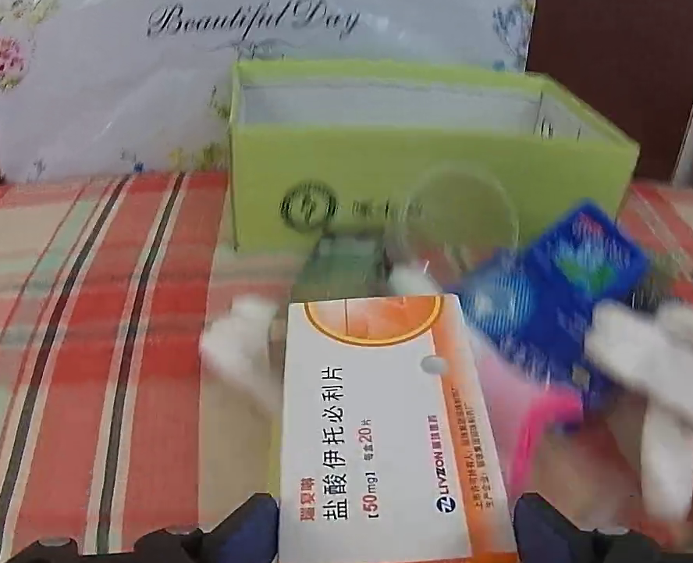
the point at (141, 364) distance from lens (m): 0.288
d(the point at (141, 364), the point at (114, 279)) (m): 0.081
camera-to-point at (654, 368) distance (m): 0.239
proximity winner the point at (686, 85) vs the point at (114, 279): point at (114, 279)
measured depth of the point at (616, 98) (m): 0.515
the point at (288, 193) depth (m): 0.353
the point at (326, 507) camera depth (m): 0.126
